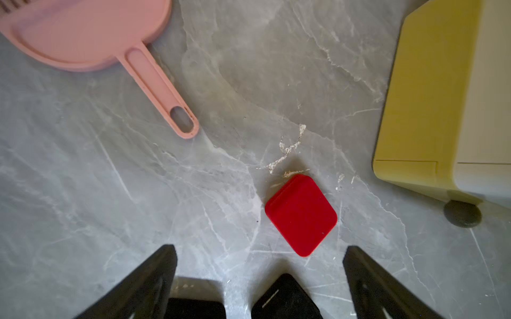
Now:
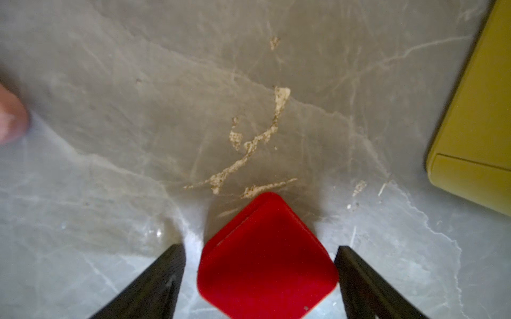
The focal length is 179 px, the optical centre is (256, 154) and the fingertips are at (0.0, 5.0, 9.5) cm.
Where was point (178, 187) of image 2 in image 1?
[253, 168]
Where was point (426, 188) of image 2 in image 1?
[375, 182]
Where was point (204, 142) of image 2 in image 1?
[268, 146]
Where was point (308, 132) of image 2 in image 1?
[314, 146]
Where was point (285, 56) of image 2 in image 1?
[303, 112]
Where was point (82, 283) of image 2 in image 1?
[196, 221]
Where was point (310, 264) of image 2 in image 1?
[324, 209]
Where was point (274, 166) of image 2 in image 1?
[299, 161]
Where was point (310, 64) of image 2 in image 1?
[314, 115]
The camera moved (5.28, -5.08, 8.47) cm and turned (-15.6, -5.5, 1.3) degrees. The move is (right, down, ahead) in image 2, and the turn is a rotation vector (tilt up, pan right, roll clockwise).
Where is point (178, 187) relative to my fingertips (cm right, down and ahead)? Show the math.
In image 1: (253, 168)
Lens distortion: small
Without the rotation = (253, 168) rotated by (15.6, 5.5, -1.3) degrees = (270, 119)
Shift in x = 270 - 178 = 92 px
Pixels from centre = 270 - 256 = 14 px
Depth = (focal length * move right - pixels from centre * move ahead) / shift = (179 * 5.28 - 14 * 8.47) / 92 = (945.12 - 118.58) / 92 = 826.54 / 92 = 9.0 cm
Right of the camera ≈ -4.0 cm
Down from the camera ≈ 1.5 cm
Offset = (right, down, depth) - fingertips = (-4.0, 1.5, 9.0) - (0.0, 5.0, 9.5) = (-4.0, -3.5, -0.5) cm
Between the fingers? no
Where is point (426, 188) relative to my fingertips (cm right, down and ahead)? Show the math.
In image 1: (375, 182)
Lens distortion: small
Without the rotation = (375, 182) rotated by (15.6, 5.5, -1.3) degrees = (401, 130)
Shift in y = 130 - 188 = -58 px
Pixels from centre = 130 - 154 = -24 px
Depth = (focal length * move down - pixels from centre * move ahead) / shift = (179 * (-5.08) - (-24) * 8.47) / (-58) = (-909.32 - (-203.28)) / (-58) = -706.04 / (-58) = 12.2 cm
Right of the camera = (x - centre x) * depth / focal length = (426 - 256) * 12.2 / 179 = 11.6 cm
Down from the camera = (y - centre y) * depth / focal length = (188 - 154) * 12.2 / 179 = 2.3 cm
Offset = (right, down, depth) - fingertips = (11.6, 2.3, 12.2) - (0.0, 5.0, 9.5) = (11.6, -2.7, 2.7) cm
Between the fingers? no
